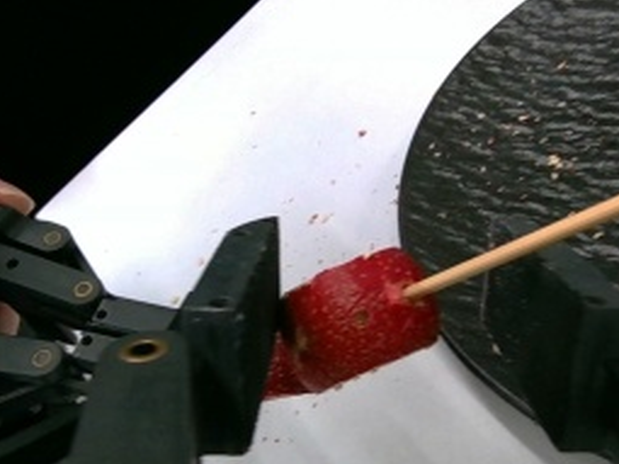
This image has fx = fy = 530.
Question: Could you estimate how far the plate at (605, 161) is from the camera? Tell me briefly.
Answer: From the viewpoint of this photo, the plate at (605, 161) is 0.170m away.

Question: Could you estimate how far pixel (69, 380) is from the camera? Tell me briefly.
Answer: From the viewpoint of this photo, pixel (69, 380) is 0.142m away.

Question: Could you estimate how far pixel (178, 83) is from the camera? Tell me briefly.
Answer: From the viewpoint of this photo, pixel (178, 83) is 0.482m away.

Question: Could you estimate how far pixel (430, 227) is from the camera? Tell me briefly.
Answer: From the viewpoint of this photo, pixel (430, 227) is 0.184m away.

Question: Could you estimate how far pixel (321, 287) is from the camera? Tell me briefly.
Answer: From the viewpoint of this photo, pixel (321, 287) is 0.089m away.

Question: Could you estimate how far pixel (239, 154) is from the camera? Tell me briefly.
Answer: From the viewpoint of this photo, pixel (239, 154) is 0.340m away.

